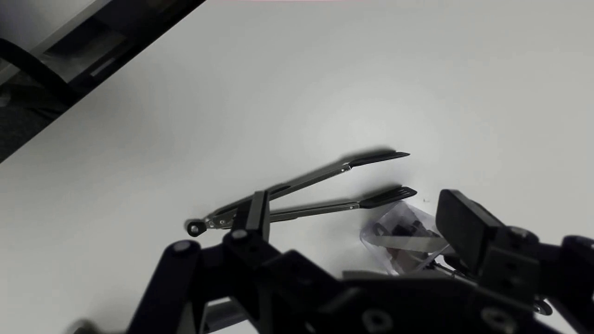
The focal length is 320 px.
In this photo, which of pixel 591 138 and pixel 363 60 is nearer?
pixel 363 60

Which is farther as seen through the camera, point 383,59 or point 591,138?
point 591,138

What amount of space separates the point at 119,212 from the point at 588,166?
77.3cm

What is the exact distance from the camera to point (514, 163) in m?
0.530

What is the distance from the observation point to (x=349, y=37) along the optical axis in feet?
1.533

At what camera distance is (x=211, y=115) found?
0.462 meters

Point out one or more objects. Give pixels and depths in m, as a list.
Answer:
- holder (374, 251): 0.513 m

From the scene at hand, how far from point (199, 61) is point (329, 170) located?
24.9 centimetres

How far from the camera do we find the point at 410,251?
47.9 centimetres

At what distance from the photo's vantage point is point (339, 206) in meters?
0.496

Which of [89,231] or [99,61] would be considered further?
[99,61]

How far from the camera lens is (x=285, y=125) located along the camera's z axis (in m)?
0.476

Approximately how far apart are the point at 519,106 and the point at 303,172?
0.368 metres

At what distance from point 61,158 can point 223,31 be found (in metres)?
0.292

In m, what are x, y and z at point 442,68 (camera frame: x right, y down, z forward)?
(0.232, -0.151, 0.491)

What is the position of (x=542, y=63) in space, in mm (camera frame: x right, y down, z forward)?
(400, -165, 508)

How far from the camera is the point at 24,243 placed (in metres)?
0.463

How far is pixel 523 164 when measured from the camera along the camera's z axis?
0.533 m
